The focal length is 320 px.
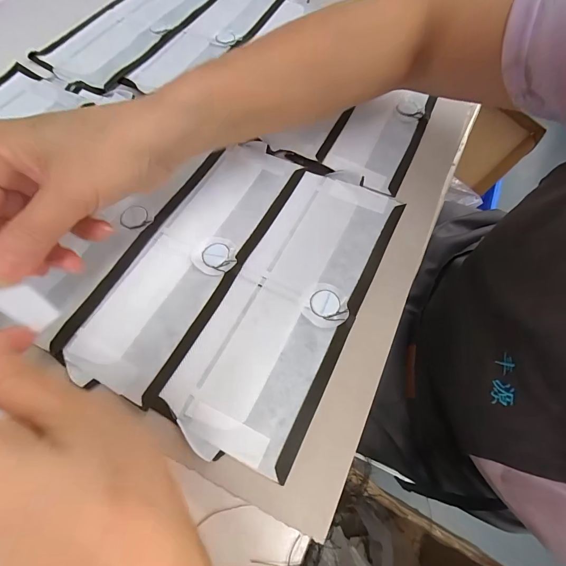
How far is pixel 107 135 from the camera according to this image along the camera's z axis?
0.170 metres

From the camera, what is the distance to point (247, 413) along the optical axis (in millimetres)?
205

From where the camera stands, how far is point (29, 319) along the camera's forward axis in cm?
17.6

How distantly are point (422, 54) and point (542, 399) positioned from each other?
26.6 cm

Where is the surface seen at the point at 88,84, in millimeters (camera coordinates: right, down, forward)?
(-202, -206, 332)

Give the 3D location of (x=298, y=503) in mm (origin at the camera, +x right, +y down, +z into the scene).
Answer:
(9, 129, 187)

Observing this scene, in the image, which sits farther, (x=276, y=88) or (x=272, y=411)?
(x=276, y=88)

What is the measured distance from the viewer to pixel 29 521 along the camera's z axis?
104 mm

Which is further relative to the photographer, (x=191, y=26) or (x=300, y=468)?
(x=191, y=26)

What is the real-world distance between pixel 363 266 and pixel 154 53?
33.0cm

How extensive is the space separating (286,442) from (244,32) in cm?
43.1

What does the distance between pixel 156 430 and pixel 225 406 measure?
1.75 inches

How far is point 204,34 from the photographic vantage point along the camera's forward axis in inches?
14.39

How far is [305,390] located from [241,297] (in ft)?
0.267

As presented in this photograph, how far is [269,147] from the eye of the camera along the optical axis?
0.301 metres

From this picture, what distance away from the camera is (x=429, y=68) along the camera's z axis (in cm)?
26.3

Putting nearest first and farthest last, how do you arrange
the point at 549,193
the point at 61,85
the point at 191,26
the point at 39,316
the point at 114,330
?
the point at 39,316 → the point at 114,330 → the point at 549,193 → the point at 61,85 → the point at 191,26

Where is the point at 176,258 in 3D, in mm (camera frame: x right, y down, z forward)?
(-84, -19, 253)

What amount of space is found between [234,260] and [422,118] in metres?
0.245

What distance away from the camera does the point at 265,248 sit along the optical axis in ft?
0.850

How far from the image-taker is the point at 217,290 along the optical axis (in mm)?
242

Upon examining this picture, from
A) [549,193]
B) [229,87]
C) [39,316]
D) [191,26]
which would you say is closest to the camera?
[39,316]
